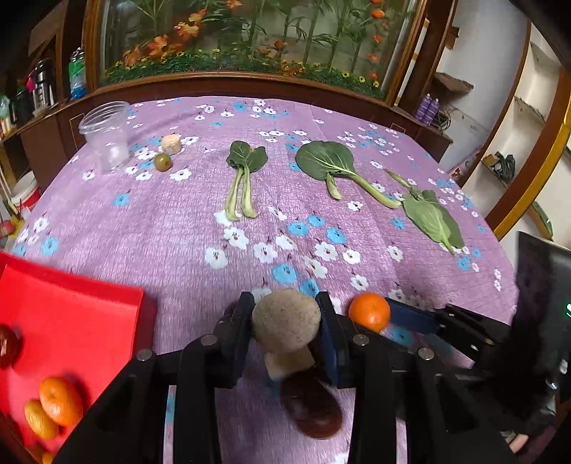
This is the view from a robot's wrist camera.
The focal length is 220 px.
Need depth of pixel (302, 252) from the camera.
Pixel (302, 252) has a depth from the camera of 7.9in.
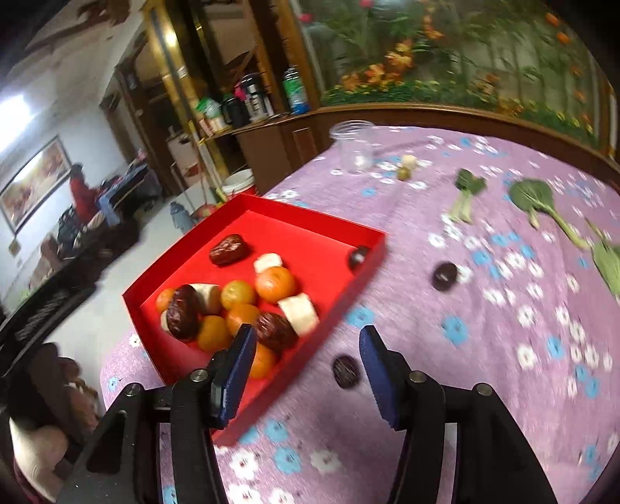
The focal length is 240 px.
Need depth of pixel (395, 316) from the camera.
Pixel (395, 316) has a depth from the camera of 7.6in.
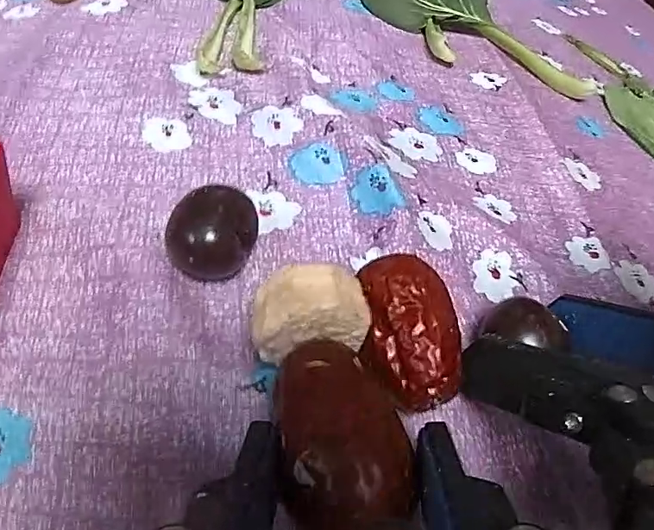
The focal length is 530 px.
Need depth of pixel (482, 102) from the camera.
Pixel (482, 102) has a depth from the camera of 10.2in.
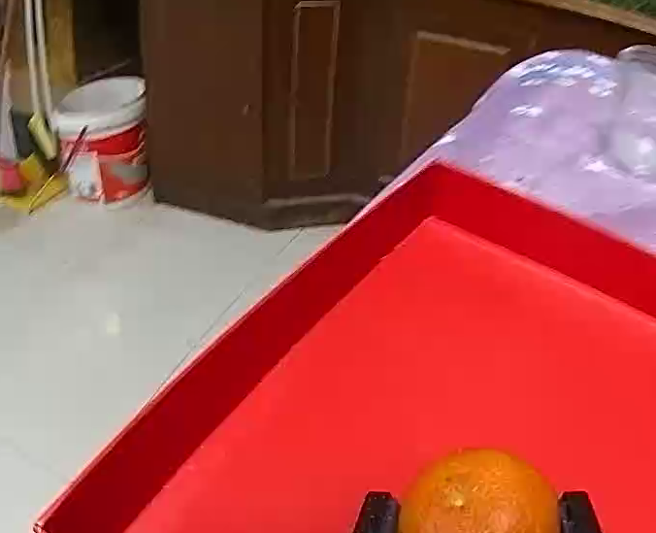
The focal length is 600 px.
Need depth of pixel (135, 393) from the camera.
Pixel (135, 393) has a depth from the camera of 48.1in.
